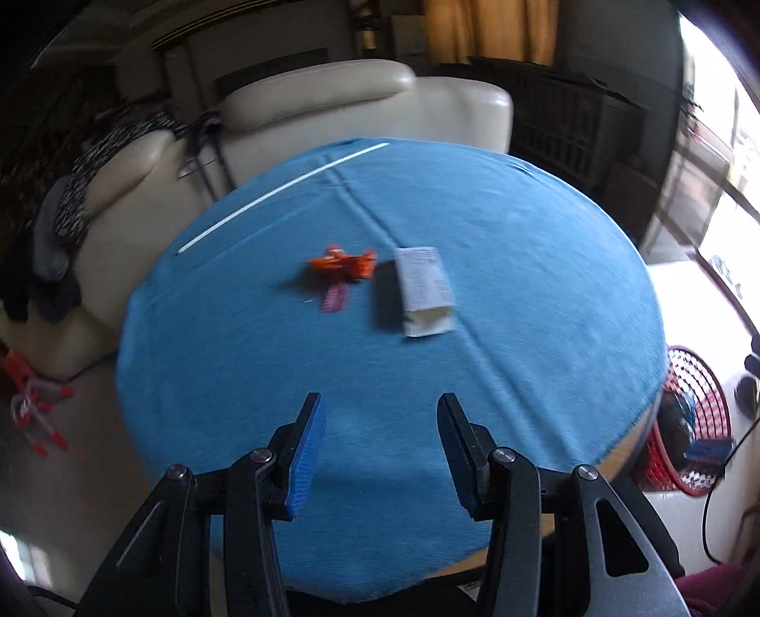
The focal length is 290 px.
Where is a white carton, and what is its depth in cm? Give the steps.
Location: (424, 291)
Edges: (400, 294), (450, 287)
Size in pixels = √((450 − 400)² + (294 − 287)²) = 50 px
Actual size ≈ 5.1 cm
Distance = focal length × actual size / size in pixels = 290 × 5.1 / 50 = 29.6 cm
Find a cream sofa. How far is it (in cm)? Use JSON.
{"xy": [360, 104], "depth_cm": 60.8}
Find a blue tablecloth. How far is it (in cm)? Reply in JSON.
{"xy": [546, 284], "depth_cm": 30.2}
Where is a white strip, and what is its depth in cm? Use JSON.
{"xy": [280, 189], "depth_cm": 54.3}
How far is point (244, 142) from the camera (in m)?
0.588
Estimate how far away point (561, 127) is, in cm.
133.8
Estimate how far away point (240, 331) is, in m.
0.302
